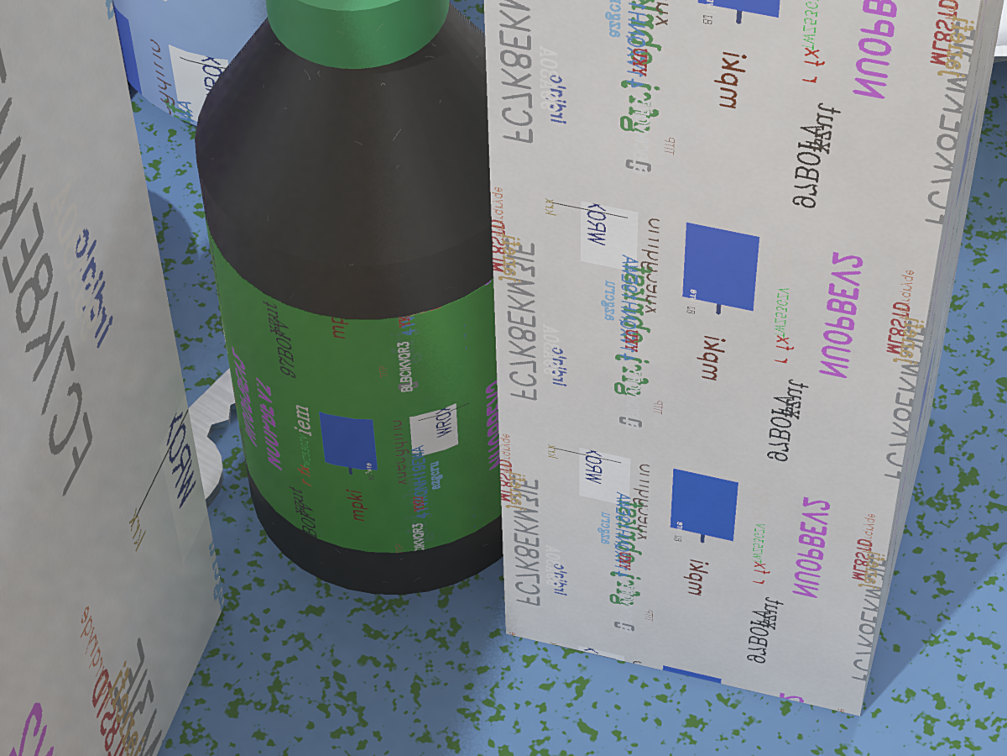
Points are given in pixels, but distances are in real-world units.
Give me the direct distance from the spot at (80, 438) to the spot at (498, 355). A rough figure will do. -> 7 cm
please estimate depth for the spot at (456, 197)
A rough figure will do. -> 45 cm
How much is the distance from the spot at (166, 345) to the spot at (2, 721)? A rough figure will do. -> 7 cm
